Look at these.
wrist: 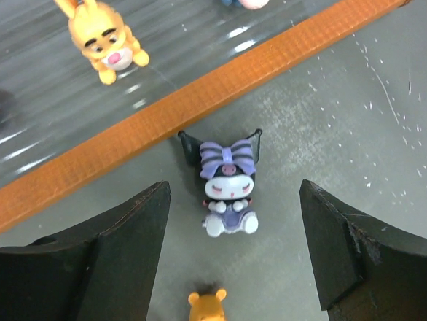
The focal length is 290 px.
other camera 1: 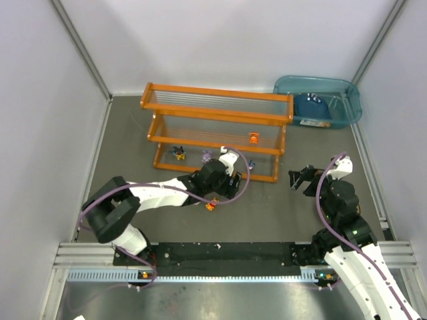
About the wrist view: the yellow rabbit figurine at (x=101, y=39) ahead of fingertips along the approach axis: 4 cm
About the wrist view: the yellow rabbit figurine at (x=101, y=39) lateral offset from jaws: left 6 cm
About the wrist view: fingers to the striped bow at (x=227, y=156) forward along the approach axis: 2 cm
